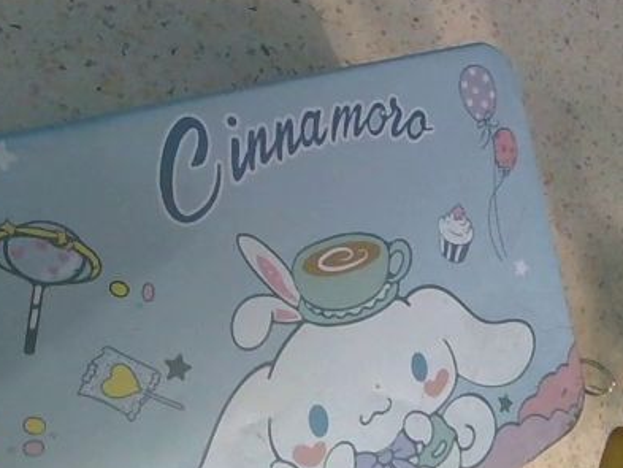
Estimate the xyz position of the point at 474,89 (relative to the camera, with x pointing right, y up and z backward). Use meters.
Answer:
(0.049, 0.043, -0.187)

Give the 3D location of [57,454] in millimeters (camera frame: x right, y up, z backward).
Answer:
(-50, -43, -118)

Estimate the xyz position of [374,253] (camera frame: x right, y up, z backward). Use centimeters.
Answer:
(1.6, -0.5, -16.3)

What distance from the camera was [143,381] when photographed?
12.8 cm

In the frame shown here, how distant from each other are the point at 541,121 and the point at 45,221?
27.2 cm

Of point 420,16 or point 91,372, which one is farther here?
point 420,16

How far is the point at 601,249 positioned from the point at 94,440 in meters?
0.304

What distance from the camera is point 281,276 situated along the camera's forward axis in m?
0.147

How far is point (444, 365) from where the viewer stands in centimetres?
17.5

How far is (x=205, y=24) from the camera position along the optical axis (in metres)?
0.221

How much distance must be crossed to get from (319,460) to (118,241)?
0.073 metres

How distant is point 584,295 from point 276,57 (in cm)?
21.2

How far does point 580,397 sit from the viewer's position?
0.208 meters

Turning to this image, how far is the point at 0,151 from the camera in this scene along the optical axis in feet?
0.375

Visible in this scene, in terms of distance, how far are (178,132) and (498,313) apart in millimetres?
111

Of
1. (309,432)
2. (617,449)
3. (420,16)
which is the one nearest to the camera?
(617,449)

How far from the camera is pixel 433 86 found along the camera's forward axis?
0.177 metres

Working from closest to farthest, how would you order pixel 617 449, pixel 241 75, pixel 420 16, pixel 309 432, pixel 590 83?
pixel 617 449 < pixel 309 432 < pixel 241 75 < pixel 420 16 < pixel 590 83

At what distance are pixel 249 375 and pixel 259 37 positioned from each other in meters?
0.141

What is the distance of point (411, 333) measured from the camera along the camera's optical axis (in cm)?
16.9

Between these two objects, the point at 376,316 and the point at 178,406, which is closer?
the point at 178,406

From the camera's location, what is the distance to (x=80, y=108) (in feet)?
0.641

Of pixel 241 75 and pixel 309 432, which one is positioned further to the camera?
pixel 241 75
